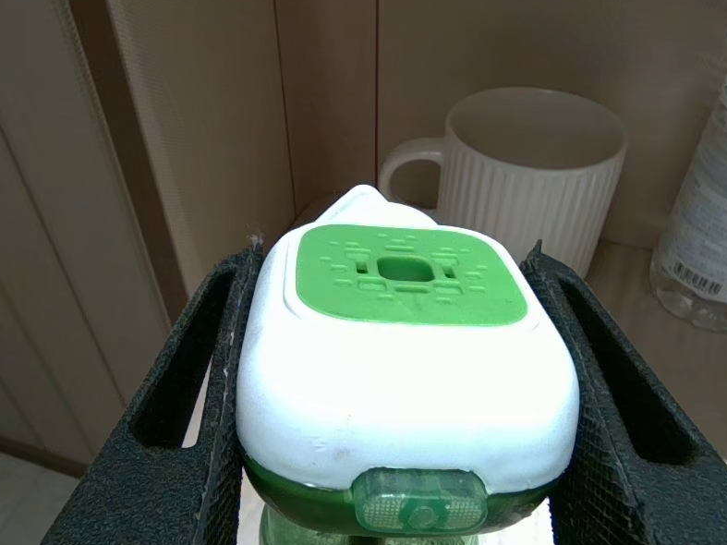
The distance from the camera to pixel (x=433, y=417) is 68 millimeters.
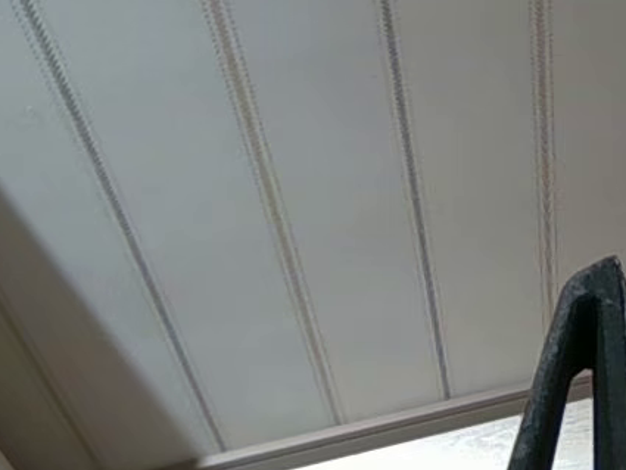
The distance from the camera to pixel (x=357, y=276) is 862 millimeters.
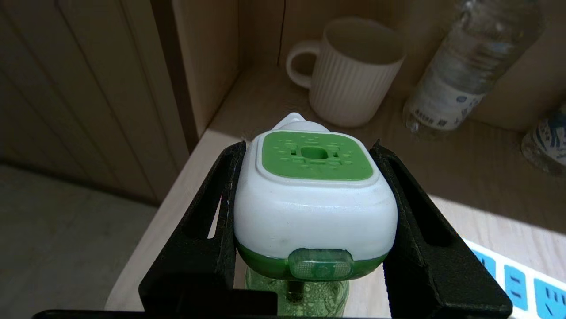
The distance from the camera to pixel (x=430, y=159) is 339 millimeters.
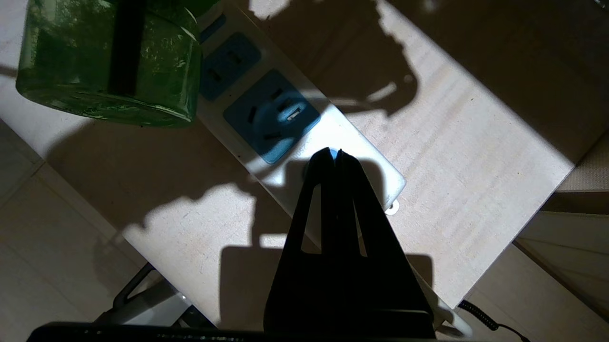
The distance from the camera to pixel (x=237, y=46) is 142 millimeters.
